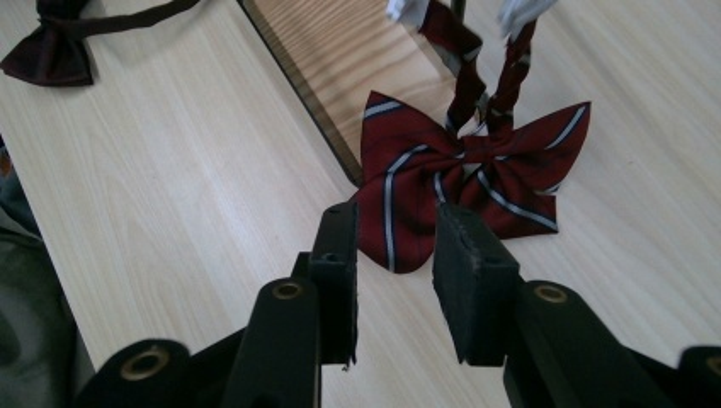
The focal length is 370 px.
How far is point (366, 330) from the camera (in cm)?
24.4
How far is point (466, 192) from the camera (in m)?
0.22
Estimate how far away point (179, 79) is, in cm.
28.6
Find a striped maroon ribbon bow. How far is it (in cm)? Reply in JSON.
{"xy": [417, 158], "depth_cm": 21.3}
